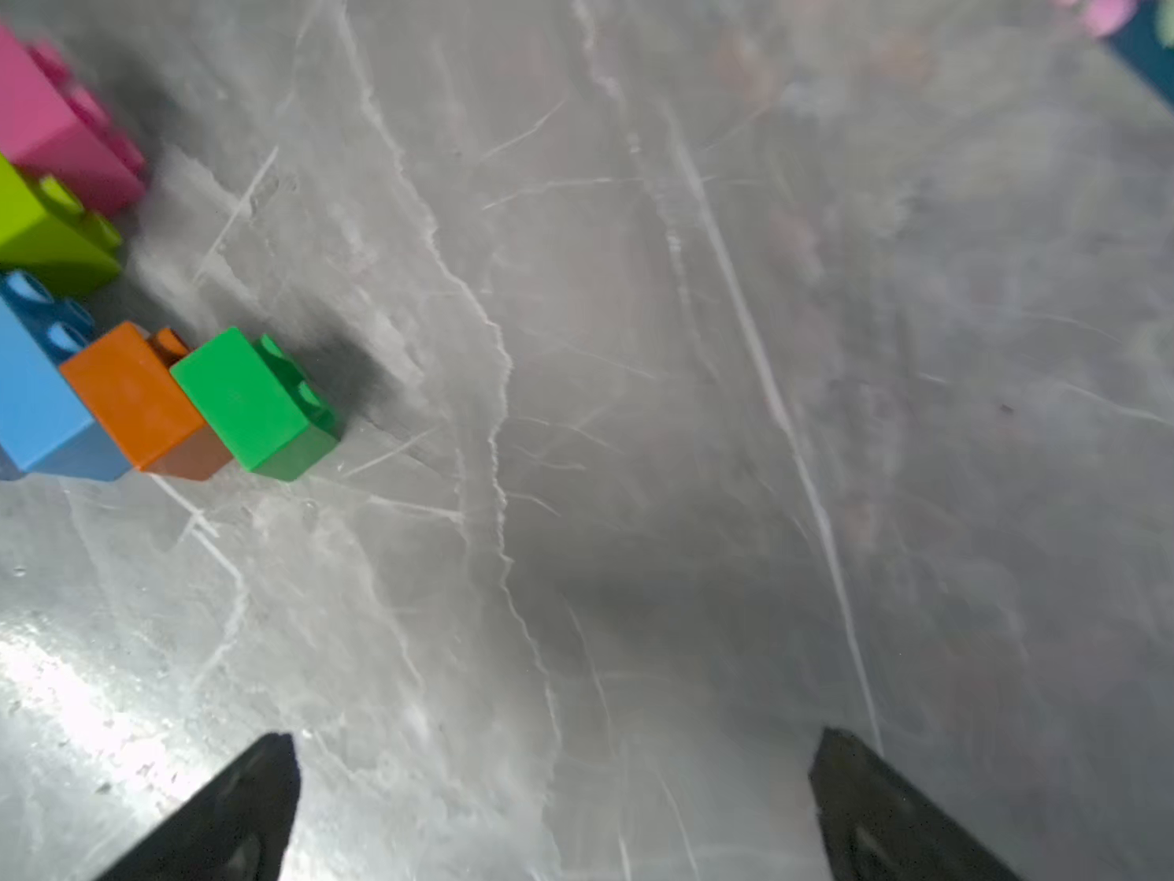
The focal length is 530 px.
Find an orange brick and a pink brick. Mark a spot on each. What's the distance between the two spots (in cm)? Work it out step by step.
Orange brick: at (133, 399), depth ≈ 13.2 cm
Pink brick: at (31, 108), depth ≈ 13.6 cm
Difference across the image ≈ 7.7 cm
Depth difference = 13.6 - 13.2 = 0.4 cm
Distance = √(difference across the image² + depth difference²) = √(7.7² + 0.4²) = 7.7 cm
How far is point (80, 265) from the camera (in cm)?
15.2
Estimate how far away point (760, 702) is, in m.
0.179
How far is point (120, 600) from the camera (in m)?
0.153
